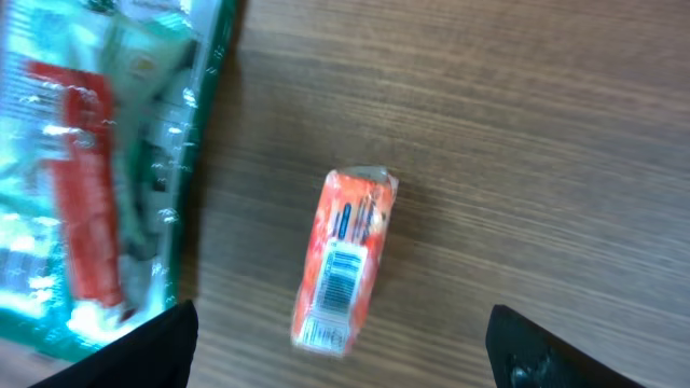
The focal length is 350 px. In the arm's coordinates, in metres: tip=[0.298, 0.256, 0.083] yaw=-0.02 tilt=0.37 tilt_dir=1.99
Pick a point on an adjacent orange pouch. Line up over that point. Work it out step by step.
Adjacent orange pouch: pixel (360, 188)
Going straight down, the gripper lands at: (359, 273)
Gap right in the picture ≈ 0.000 m
Gap up in the picture ≈ 0.033 m
Picture right, in the arm's axes = (cos(yaw), sin(yaw)) = (cos(-0.02), sin(-0.02)) = (1.000, -0.020)
Picture up, in the arm's axes = (-sin(yaw), cos(yaw)) = (0.020, 1.000)
Move = gap right * picture right + gap up * picture up = 0.000 * (1.000, -0.020) + 0.033 * (0.020, 1.000) = (0.001, 0.033) m
New position = tip + move = (0.298, 0.256) + (0.001, 0.033) = (0.299, 0.289) m
Distance to move = sqrt(0.001^2 + 0.033^2) = 0.033 m
Already lined up (within 0.02 m)? 0.033 >= 0.02, so no
